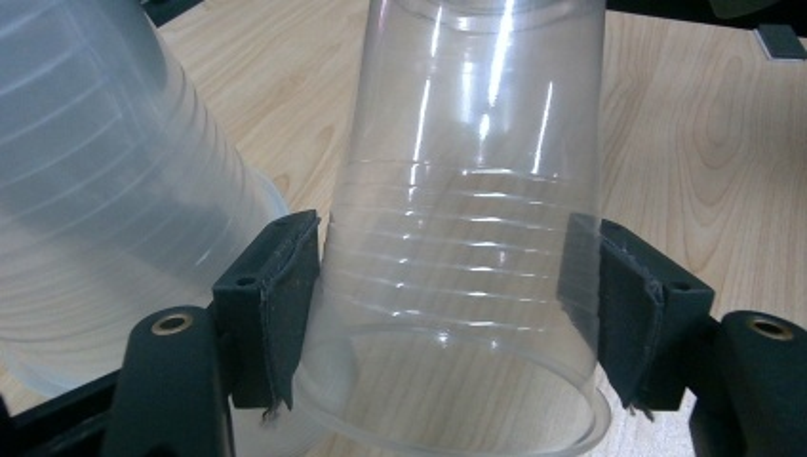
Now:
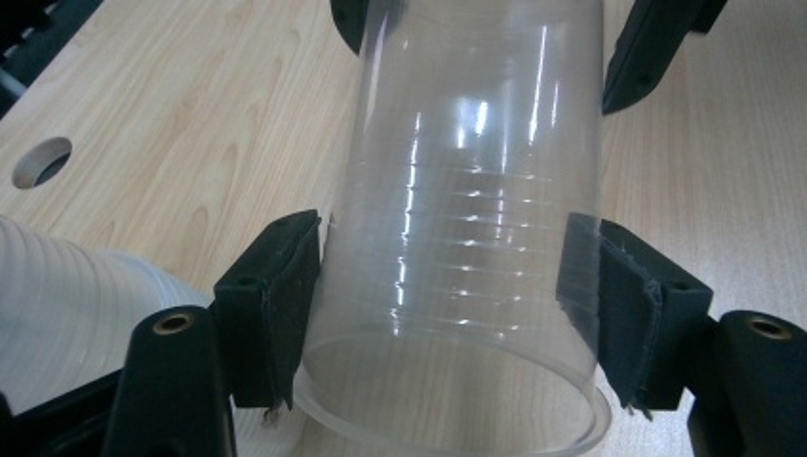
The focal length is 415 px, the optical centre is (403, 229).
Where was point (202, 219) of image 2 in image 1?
[283, 185]
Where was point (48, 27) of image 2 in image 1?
[163, 0]
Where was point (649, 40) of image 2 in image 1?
moved
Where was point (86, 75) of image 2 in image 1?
[207, 33]
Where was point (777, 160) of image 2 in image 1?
out of view
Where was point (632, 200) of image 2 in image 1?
[738, 287]
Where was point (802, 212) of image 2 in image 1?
out of view
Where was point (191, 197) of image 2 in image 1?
[277, 162]
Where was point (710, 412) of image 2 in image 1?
on the gripper
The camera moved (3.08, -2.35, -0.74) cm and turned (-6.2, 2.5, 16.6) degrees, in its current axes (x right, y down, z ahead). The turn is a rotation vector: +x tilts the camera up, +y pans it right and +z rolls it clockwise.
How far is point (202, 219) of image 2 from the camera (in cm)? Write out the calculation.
In image 1: (283, 185)
Lens distortion: small
Corrected for the turn = (283, 185) rotated by (6.2, -2.5, -16.6) degrees = (247, 179)
Parallax in x = 247 - 202 = 45 px
Pixels from centre = 247 - 403 = -156 px
Depth = (focal length × move right - pixels from centre × move ahead) / parallax = (415 × 3.08 - (-156) × (-0.74)) / 45 = (1278.2 - 115.44) / 45 = 1162.76 / 45 = 25.8 cm
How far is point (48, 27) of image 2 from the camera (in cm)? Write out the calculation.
In image 1: (163, 0)
Lens distortion: small
Corrected for the turn = (163, 0) rotated by (6.2, -2.5, -16.6) degrees = (55, 21)
Parallax in x = 55 - 48 = 7 px, too small to triangulate
Depth ≈ 175.8 cm
